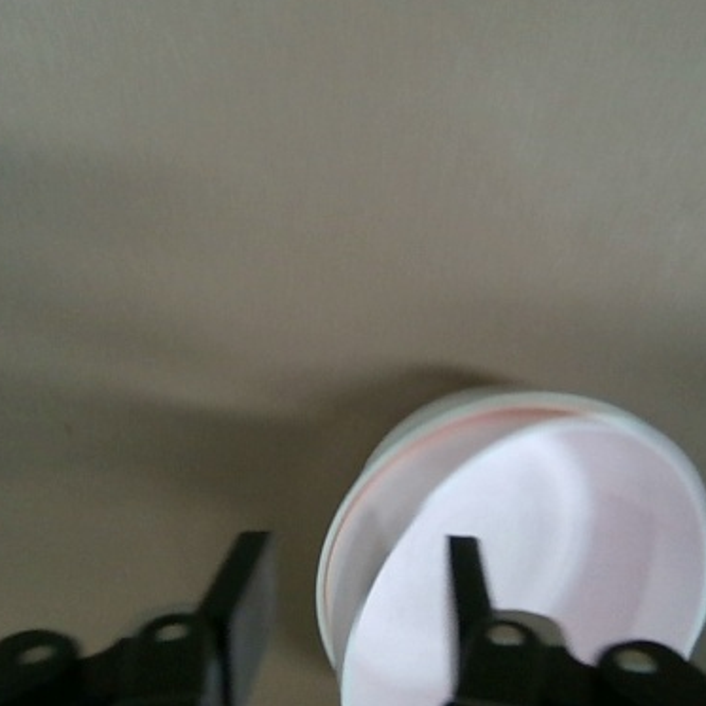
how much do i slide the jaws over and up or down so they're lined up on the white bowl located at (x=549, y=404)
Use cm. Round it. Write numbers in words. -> five centimetres right, four centimetres up
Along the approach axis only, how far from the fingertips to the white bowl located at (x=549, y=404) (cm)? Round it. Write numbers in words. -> four centimetres
